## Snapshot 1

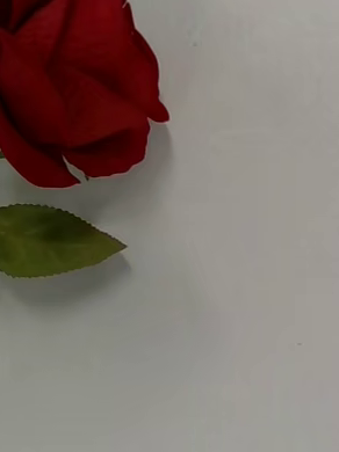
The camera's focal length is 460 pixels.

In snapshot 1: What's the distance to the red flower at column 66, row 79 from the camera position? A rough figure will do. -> 17 centimeters
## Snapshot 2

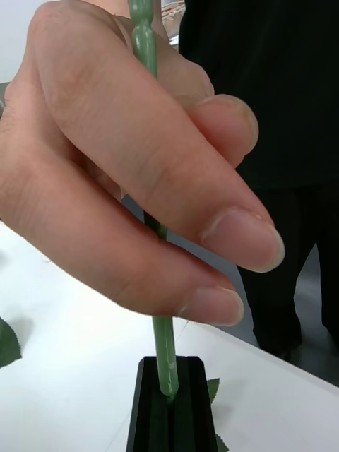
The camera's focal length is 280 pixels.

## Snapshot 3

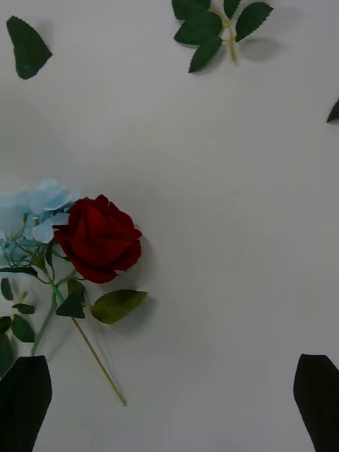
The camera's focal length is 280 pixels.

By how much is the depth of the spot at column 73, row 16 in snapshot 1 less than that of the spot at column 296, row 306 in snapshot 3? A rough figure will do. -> 8 centimeters
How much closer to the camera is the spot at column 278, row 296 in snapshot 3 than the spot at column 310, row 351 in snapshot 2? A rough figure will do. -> 69 centimeters
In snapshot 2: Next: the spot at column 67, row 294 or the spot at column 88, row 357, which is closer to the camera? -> the spot at column 88, row 357
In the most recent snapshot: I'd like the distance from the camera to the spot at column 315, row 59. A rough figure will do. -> 25 centimeters
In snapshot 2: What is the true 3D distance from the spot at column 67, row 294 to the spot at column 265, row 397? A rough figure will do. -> 39 centimeters
